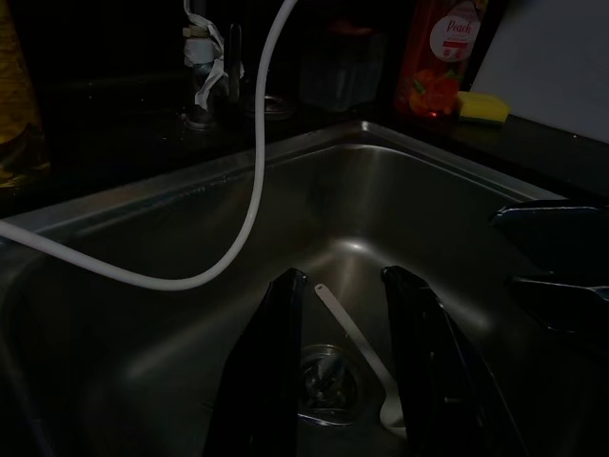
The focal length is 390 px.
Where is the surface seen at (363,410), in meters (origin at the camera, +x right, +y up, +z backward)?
(0.062, -0.206, -0.428)

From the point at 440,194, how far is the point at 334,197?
0.15 m

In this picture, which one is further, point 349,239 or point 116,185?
point 349,239

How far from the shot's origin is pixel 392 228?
0.59 metres

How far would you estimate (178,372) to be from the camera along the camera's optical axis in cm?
41.6

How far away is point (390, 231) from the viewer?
1.942ft

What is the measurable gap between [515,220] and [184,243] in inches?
13.33

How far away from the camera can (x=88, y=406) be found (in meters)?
0.35

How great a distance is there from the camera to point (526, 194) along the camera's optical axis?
0.47 meters

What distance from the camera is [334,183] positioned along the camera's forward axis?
0.56m

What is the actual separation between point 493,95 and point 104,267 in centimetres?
66.6

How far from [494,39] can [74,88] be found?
25.44 inches

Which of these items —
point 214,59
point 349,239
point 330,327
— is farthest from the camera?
point 349,239

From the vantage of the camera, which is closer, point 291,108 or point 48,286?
point 48,286

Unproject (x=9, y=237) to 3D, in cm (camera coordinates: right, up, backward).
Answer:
(-21.7, -0.8, -27.7)

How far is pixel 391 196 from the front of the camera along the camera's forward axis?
1.873ft

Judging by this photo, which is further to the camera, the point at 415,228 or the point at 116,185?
the point at 415,228

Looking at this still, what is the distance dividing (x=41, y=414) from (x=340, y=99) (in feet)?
1.59

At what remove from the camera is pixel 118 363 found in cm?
38.7

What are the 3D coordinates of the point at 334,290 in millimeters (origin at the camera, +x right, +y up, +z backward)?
(37, -92, -556)

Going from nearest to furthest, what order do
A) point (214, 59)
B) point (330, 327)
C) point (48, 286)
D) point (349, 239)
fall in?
1. point (48, 286)
2. point (214, 59)
3. point (330, 327)
4. point (349, 239)

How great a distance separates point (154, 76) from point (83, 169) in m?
0.14

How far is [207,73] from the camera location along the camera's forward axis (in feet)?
1.26
